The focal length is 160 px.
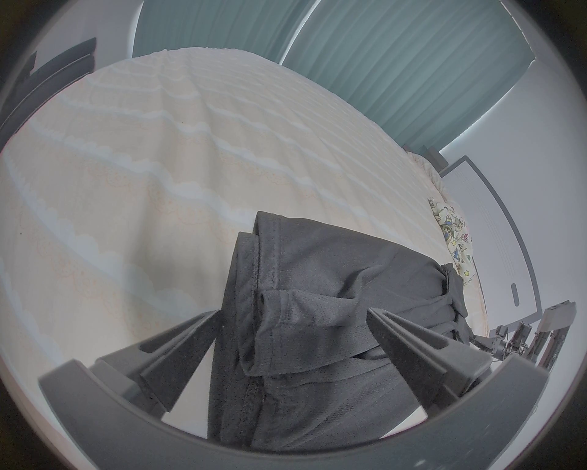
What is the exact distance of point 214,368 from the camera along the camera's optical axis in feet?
0.224

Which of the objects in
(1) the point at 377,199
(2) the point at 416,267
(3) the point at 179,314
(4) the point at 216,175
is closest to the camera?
(3) the point at 179,314

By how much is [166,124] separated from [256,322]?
21.1 centimetres

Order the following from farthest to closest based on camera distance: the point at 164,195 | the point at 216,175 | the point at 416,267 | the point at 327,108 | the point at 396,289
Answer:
the point at 327,108 → the point at 416,267 → the point at 396,289 → the point at 216,175 → the point at 164,195

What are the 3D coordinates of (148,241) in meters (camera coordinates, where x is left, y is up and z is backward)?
(0.094, -0.004, -0.081)

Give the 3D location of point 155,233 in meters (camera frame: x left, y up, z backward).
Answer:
(0.092, 0.001, -0.085)

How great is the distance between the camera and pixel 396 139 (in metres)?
1.343

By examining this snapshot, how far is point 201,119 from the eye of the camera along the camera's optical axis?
14.5cm

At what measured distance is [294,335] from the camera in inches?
3.37

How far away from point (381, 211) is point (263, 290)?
24.3 centimetres

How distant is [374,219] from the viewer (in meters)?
0.223

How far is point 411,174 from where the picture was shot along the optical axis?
2.052 feet

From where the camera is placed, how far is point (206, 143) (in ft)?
0.443

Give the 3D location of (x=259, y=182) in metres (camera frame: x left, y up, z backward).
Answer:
(0.033, 0.051, -0.148)

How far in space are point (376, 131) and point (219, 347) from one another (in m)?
1.106

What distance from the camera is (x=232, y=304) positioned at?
0.291ft

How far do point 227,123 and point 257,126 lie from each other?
0.143 ft

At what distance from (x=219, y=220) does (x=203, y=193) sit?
2.7 cm

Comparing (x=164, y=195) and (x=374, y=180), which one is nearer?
(x=164, y=195)

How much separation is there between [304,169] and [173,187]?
0.489ft

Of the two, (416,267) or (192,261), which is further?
(416,267)

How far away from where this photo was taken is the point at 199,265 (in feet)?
0.303

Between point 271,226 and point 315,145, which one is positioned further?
point 315,145
